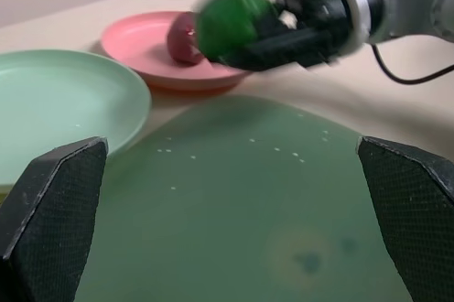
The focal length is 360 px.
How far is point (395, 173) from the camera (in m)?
0.081
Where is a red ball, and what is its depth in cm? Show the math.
Location: (183, 37)
Endpoints: (177, 15), (189, 66)
Apparent size = sqrt((189 - 177)^2 + (66 - 15)^2) = 52 px
Real size: about 5.7 cm
Distance = focal length * real size / apparent size = 360 * 5.7 / 52 = 39.5 cm
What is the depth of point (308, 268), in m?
0.209
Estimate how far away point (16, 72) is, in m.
0.353
